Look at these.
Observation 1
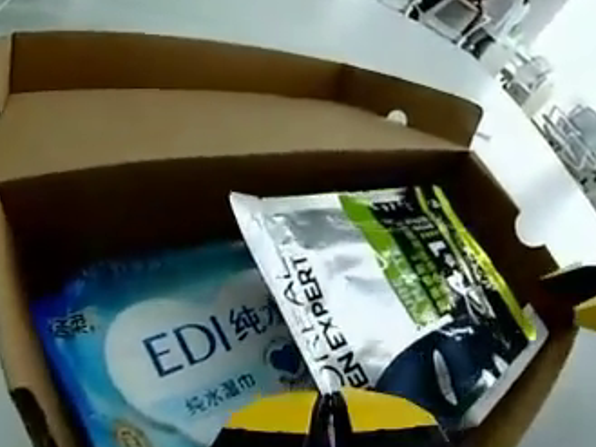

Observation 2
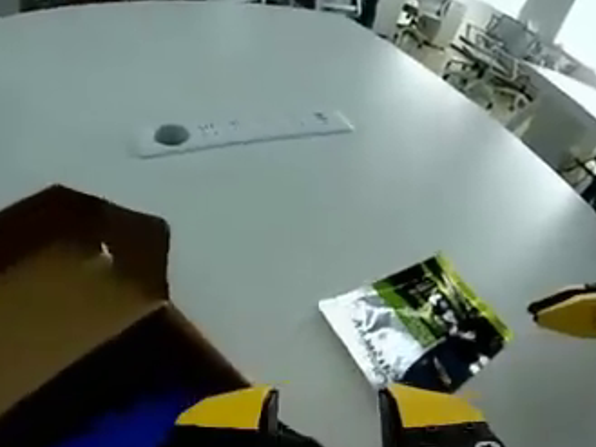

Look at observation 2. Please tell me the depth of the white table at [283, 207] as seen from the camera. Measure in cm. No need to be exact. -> The range from the camera to the white table at [283, 207] is 38 cm.
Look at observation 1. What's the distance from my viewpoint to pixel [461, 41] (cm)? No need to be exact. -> The range from the camera to pixel [461, 41] is 276 cm.
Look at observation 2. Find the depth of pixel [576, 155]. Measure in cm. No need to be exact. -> Pixel [576, 155] has a depth from the camera of 183 cm.
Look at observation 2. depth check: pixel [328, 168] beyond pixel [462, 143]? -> no
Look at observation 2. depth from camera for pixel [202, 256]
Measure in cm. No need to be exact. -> Pixel [202, 256] is at a depth of 31 cm.
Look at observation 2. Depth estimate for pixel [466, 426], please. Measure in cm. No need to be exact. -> In camera coordinates, pixel [466, 426] has a depth of 8 cm.
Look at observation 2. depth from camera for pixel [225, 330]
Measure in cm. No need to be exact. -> The distance from the camera to pixel [225, 330] is 27 cm.
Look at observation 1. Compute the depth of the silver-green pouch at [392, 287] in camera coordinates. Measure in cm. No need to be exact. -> From the lens, the silver-green pouch at [392, 287] is about 16 cm away.
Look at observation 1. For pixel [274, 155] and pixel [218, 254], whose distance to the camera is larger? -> Between pixel [274, 155] and pixel [218, 254], the more distant from the lens is pixel [218, 254].
